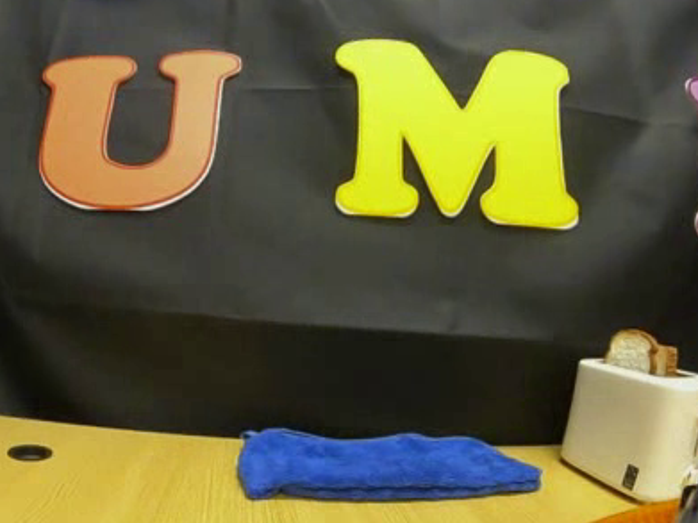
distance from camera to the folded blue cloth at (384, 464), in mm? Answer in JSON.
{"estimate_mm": 560}

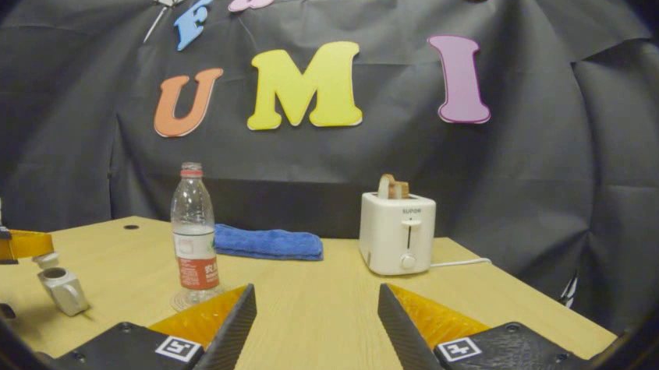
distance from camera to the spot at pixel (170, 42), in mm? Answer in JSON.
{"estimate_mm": 860}

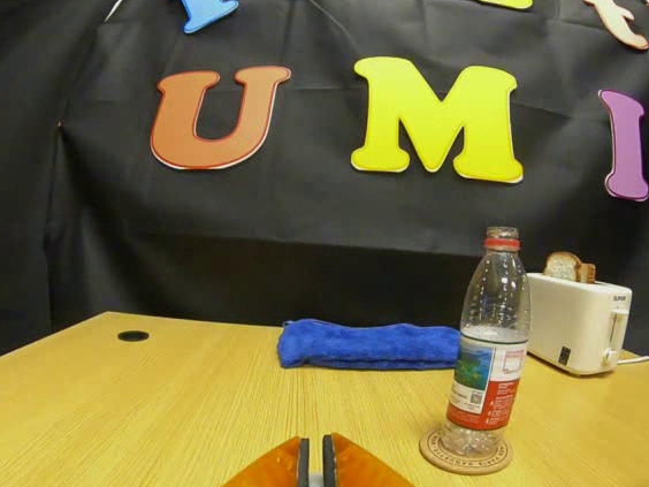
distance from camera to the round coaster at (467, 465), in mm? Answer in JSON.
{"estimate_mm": 223}

